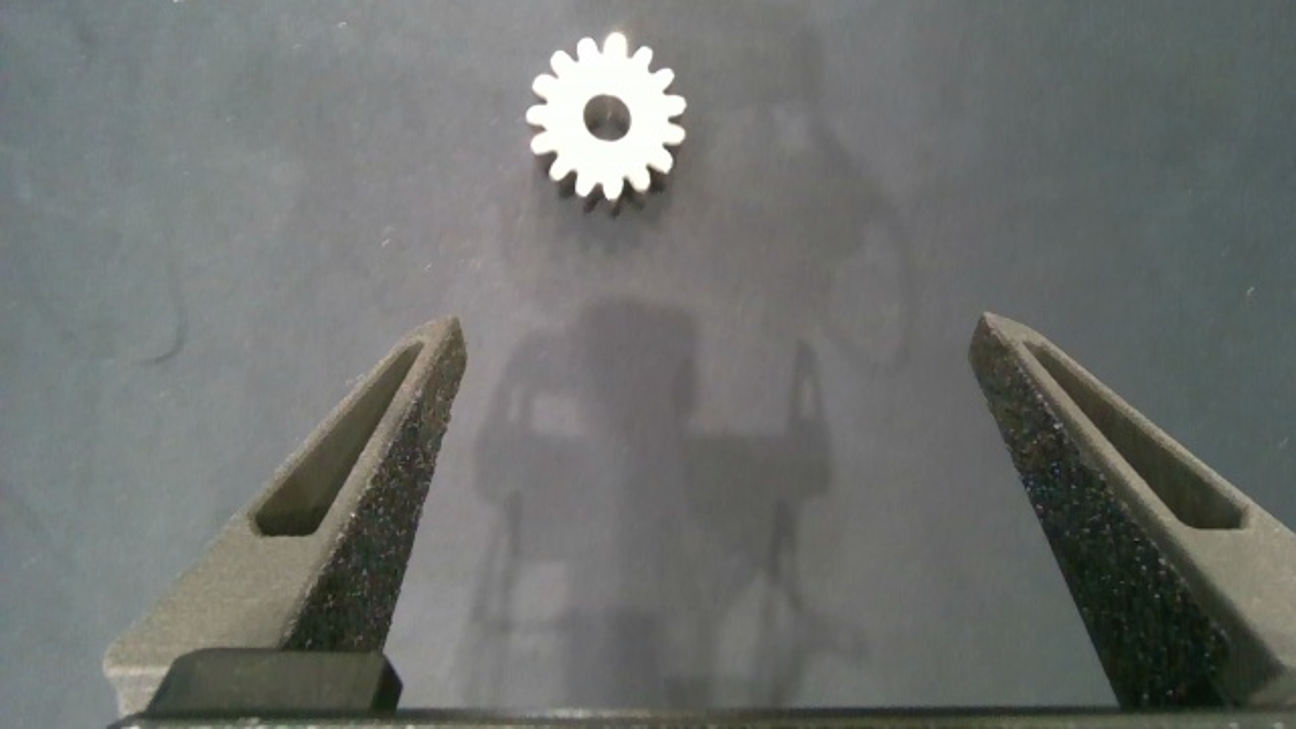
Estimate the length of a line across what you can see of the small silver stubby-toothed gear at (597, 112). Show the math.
Real span ≈ 4.5 cm
Edge pixels: (534, 81), (665, 146)
Apparent span = √((665 − 534)² + (146 − 81)²) = 146 px
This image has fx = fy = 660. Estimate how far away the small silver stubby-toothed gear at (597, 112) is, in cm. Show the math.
Distance = focal length × real span ÷ apparent span = 660 × 4.5 ÷ 146 = 20.3 cm
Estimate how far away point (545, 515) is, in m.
0.24
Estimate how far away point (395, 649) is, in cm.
24.4
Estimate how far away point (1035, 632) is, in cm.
26.4
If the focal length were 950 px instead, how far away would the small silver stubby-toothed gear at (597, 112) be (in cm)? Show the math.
Distance = focal length × real span ÷ apparent span = 950 × 4.5 ÷ 146 = 29.3 cm
